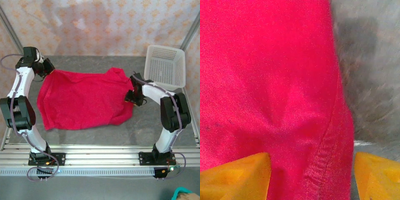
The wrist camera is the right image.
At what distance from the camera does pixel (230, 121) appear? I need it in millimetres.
122 millimetres.
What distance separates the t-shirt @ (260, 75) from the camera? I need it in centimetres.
10.5 centimetres.
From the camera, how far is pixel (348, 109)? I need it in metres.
0.097 metres.
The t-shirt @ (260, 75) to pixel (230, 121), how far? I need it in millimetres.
44 millimetres.
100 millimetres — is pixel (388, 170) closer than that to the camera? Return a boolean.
True
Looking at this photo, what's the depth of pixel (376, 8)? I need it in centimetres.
7.7 centimetres.
